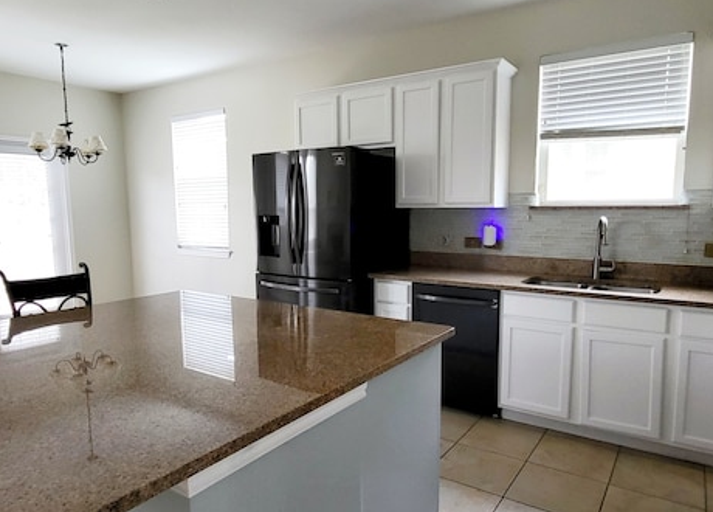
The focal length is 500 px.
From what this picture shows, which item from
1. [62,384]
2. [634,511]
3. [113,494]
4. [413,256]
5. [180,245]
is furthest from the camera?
[180,245]

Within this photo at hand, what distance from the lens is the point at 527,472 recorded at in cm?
248

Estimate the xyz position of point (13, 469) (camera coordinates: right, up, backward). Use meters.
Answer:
(-0.60, -0.37, -0.87)

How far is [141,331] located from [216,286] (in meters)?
3.47

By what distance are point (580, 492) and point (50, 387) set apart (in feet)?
7.35

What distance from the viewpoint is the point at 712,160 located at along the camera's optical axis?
279cm

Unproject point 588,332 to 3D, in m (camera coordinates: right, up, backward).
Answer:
(1.27, -0.42, -2.69)

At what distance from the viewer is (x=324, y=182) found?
3475 mm

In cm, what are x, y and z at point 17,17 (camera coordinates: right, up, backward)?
(-231, 162, -355)

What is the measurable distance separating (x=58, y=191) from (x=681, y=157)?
18.3ft

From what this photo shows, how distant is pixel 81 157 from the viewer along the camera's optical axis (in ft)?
14.9

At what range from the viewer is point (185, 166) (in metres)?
5.37

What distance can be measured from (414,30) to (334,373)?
3.20 m

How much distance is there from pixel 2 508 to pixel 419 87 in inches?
127

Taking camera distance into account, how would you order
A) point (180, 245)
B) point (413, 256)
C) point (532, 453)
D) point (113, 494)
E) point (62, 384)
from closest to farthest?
1. point (113, 494)
2. point (62, 384)
3. point (532, 453)
4. point (413, 256)
5. point (180, 245)

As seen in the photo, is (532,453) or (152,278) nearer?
(532,453)

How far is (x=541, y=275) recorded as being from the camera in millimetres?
3322

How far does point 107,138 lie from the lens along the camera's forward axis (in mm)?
5746

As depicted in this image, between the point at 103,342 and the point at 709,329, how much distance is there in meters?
2.65

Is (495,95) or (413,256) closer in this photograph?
(495,95)

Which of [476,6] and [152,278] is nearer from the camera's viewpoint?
[476,6]

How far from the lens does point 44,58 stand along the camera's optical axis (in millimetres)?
4472

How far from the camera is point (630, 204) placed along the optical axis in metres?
3.04
